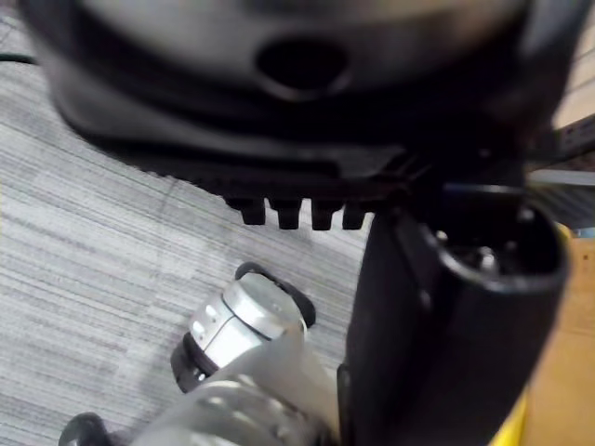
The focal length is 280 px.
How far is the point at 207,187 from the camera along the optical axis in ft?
0.248

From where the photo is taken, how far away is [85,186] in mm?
532

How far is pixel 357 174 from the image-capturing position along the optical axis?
0.064 meters

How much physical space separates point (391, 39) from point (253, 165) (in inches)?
1.33

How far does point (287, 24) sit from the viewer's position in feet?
0.127

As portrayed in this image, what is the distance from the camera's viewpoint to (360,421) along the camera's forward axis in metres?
0.075

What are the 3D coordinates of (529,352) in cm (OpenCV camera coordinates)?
(4.0, 2.1, 5.1)

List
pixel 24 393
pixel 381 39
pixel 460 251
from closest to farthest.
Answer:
pixel 381 39 → pixel 460 251 → pixel 24 393

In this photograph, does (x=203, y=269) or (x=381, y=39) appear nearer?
(x=381, y=39)

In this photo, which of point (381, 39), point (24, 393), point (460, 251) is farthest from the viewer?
point (24, 393)

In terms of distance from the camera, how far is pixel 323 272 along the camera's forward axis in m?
0.653

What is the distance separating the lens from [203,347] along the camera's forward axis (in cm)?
24.3

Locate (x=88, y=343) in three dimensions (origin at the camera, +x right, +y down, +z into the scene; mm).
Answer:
(-415, 195, 523)

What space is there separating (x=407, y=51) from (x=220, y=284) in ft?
1.945

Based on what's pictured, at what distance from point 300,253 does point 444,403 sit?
22.90 inches

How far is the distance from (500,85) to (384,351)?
5.8 centimetres

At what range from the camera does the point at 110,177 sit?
54.3 cm

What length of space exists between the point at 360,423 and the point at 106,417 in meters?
0.656

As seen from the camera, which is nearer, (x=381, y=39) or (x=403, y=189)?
(x=381, y=39)

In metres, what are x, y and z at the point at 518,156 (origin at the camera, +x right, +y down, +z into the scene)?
(0.046, -0.018, 0.061)

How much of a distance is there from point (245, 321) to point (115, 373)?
45.8 centimetres

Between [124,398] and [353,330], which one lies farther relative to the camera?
[124,398]

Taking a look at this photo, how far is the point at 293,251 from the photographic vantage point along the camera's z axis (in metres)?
0.632
